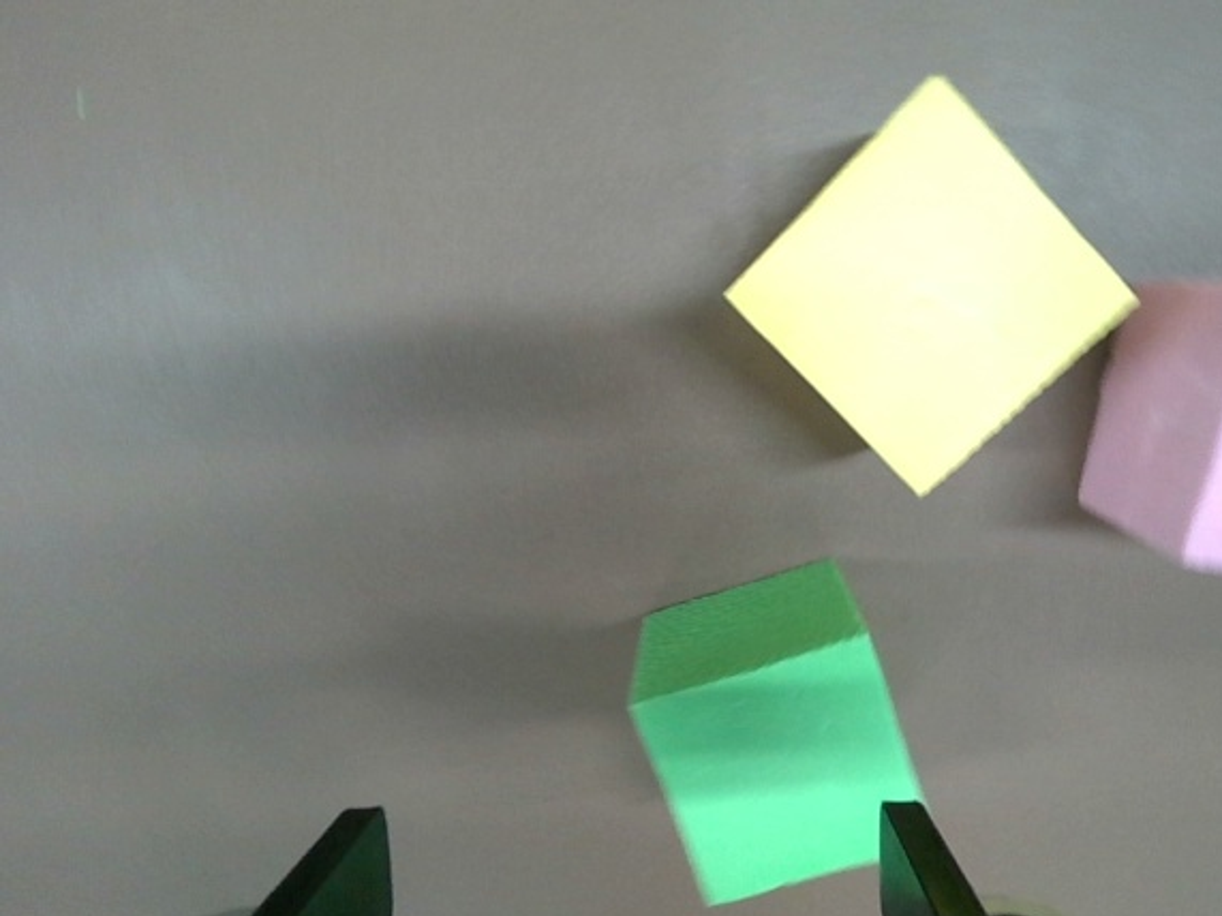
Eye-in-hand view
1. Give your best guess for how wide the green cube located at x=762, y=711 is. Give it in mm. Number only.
59
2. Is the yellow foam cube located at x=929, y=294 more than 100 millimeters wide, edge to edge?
No.
